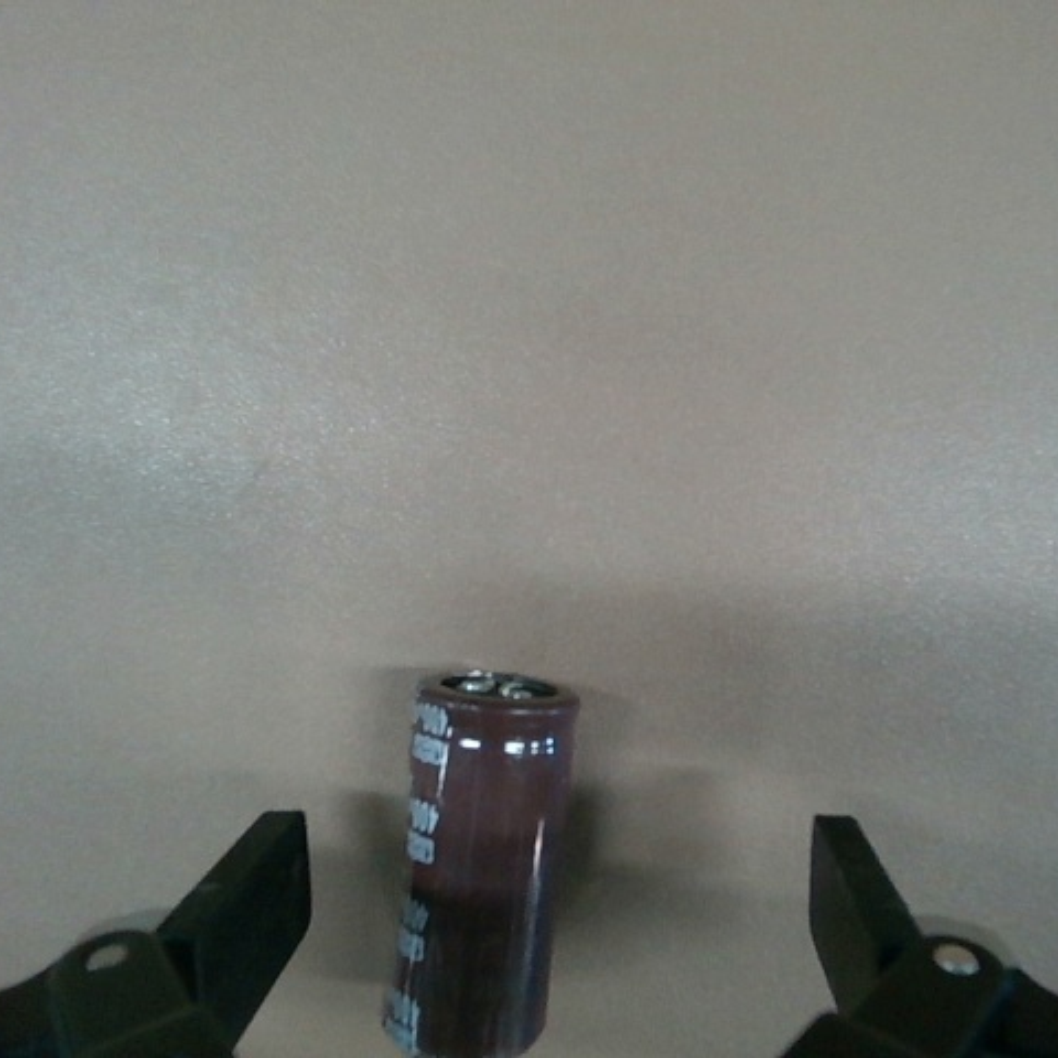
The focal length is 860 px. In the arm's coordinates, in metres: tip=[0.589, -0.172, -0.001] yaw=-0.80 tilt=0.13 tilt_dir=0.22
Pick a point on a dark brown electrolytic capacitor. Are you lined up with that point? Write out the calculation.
Dark brown electrolytic capacitor: pixel (488, 860)
Where the gripper would land: (559, 861)
Offset right in the picture ≈ -0.011 m
Offset up in the picture ≈ 0.008 m
Picture right, in the arm's axes = (cos(yaw), sin(yaw)) = (cos(-0.80), sin(-0.80)) = (0.697, -0.717)
Picture up, in the arm's axes = (-sin(yaw), cos(yaw)) = (0.717, 0.697)
Move = offset right × picture right + offset up × picture up = -0.011 × (0.697, -0.717) + 0.008 × (0.717, 0.697) = (-0.002, 0.013) m
New position = tip + move = (0.589, -0.172) + (-0.002, 0.013) = (0.587, -0.159) m
Length of the move = √((-0.002)² + 0.013²) = 0.013 m
Lined up (within 0.02 m)? 0.013 < 0.02, so yes
